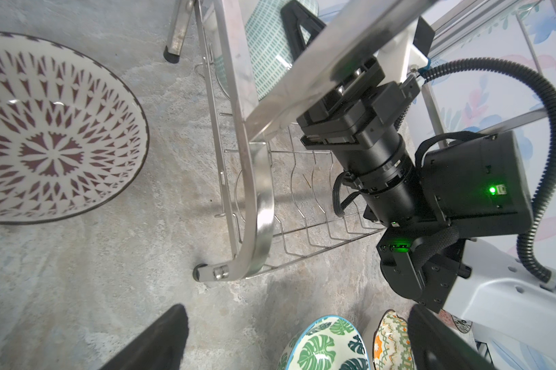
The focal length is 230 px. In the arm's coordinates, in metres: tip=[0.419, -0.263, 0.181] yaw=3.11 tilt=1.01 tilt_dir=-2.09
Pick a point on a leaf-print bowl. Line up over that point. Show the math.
Leaf-print bowl: at (324, 354)
Where the gripper would land: (193, 298)
Error right in the image ~ 0.158 m
Error up in the image ~ -0.064 m
Image right, in the arm's axes = (cos(yaw), sin(yaw)) = (cos(3.11), sin(3.11)) = (-1.000, 0.032)
Image up, in the arm's axes = (-sin(yaw), cos(yaw)) = (-0.032, -1.000)
Move = error right * image right + error up * image up = 0.158 * (-1.000, 0.032) + (-0.064) * (-0.032, -1.000) = (-0.156, 0.069) m
Target = tip + move = (0.419, -0.263) + (-0.156, 0.069) = (0.263, -0.194) m
Length of the move = sqrt((-0.156)**2 + 0.069**2) = 0.171 m
Lined up already (within 0.02 m)? 0.171 >= 0.02, so no
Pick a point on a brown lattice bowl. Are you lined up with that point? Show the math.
Brown lattice bowl: at (63, 129)
Where the gripper would land: (193, 298)
Error right in the image ~ -0.120 m
Error up in the image ~ 0.119 m
Image right, in the arm's axes = (cos(yaw), sin(yaw)) = (cos(3.11), sin(3.11)) = (-1.000, 0.032)
Image up, in the arm's axes = (-sin(yaw), cos(yaw)) = (-0.032, -1.000)
Move = error right * image right + error up * image up = -0.120 * (-1.000, 0.032) + 0.119 * (-0.032, -1.000) = (0.116, -0.123) m
Target = tip + move = (0.419, -0.263) + (0.116, -0.123) = (0.535, -0.386) m
Length of the move = sqrt(0.116**2 + (-0.123)**2) = 0.169 m
Lined up (within 0.02 m)? 0.169 >= 0.02, so no
